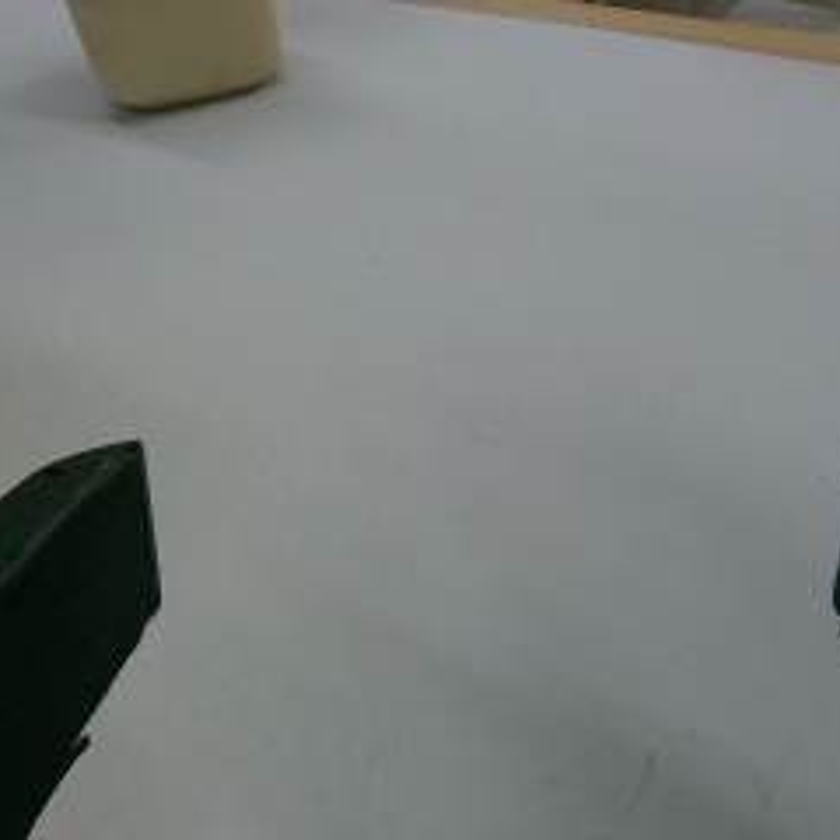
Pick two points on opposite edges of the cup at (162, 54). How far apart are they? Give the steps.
True span ≈ 7.8 cm
Opposite edges: (89, 54), (278, 54)
Apparent span = 278 − 89 = 189 px
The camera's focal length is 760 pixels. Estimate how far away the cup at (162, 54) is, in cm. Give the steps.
Depth = focal length × true span / apparent span = 760 × 7.8 / 189 = 31.4 cm
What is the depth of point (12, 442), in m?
0.197
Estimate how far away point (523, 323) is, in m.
0.216
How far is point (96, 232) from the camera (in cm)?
26.8
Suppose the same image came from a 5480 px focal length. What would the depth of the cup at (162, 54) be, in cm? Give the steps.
Depth = focal length × true span / apparent span = 5480 × 7.8 / 189 = 226.2 cm
